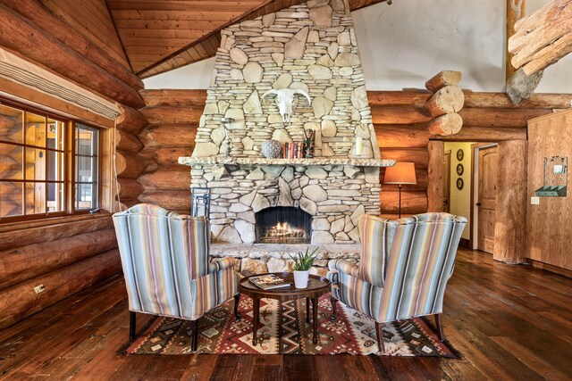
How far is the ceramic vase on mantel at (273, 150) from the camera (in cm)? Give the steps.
Opposite edges: (261, 148), (282, 148)
Real span ≈ 28.8 cm
Span in pixels = 282 - 261 = 21 px
Focal length ≈ 320 px
Distance = focal length * real span / span in pixels = 320 * 28.8 / 21 = 438.9 cm
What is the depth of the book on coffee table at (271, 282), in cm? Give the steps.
Opposite edges: (248, 279), (290, 285)
Real span ≈ 34.6 cm
Span in pixels = sqrt((290 - 248)^2 + (285 - 279)^2) = 42 px
Distance = focal length * real span / span in pixels = 320 * 34.6 / 42 = 263.6 cm
